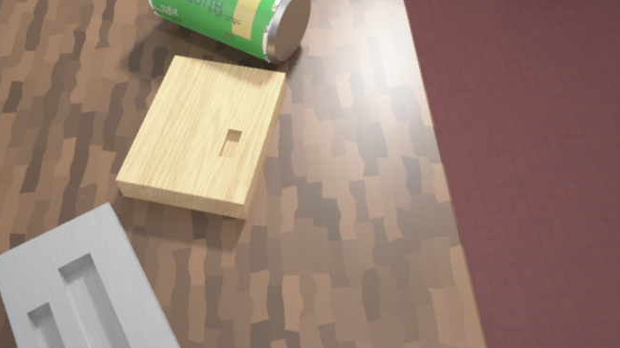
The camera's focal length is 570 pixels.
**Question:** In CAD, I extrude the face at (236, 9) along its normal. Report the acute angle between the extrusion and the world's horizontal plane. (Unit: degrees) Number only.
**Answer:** 41

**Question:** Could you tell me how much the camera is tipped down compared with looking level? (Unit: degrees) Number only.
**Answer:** 58

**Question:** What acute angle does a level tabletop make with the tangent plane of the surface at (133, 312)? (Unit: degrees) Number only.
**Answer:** 0

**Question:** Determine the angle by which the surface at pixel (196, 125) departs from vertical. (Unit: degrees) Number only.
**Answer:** 90

